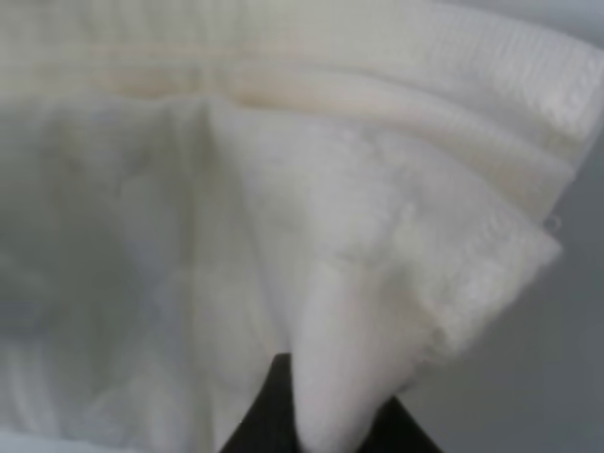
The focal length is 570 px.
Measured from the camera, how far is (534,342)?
0.506ft

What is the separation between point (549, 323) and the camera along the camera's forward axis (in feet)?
0.496

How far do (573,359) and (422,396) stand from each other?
4.2 cm

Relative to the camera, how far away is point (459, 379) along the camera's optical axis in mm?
163

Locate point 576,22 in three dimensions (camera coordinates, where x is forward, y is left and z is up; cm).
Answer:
(13.3, -6.2, 4.7)

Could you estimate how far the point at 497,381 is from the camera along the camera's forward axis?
161 mm

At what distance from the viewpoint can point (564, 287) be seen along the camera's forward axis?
14.8 cm

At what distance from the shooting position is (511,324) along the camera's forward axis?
0.505 feet

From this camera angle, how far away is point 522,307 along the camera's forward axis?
151 mm

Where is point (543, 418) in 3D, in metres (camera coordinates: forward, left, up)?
(0.161, -0.066, -0.053)

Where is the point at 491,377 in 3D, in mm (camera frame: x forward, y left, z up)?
(161, -52, -41)

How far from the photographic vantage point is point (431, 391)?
0.543ft

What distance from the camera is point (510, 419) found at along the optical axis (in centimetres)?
16.4
